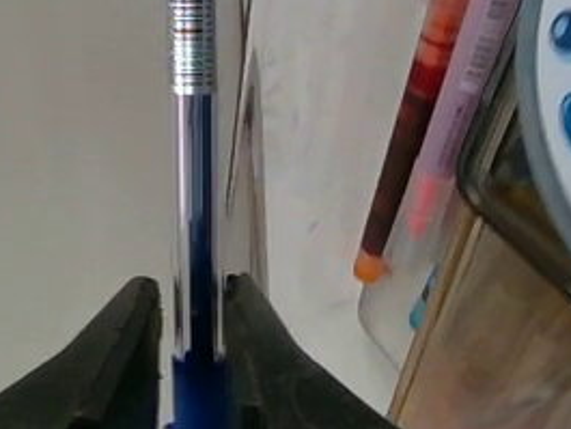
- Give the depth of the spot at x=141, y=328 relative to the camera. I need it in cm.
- The camera is separated from the spot at x=141, y=328 by 11.2 centimeters.
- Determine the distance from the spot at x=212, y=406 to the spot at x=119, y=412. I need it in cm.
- A straight line from the spot at x=212, y=406 to the spot at x=119, y=412 would be 3.9 centimeters long.
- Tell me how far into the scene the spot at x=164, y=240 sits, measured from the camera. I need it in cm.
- The distance between the lens and the spot at x=164, y=240 is 37.6 centimeters.
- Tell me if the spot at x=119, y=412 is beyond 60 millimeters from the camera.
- yep
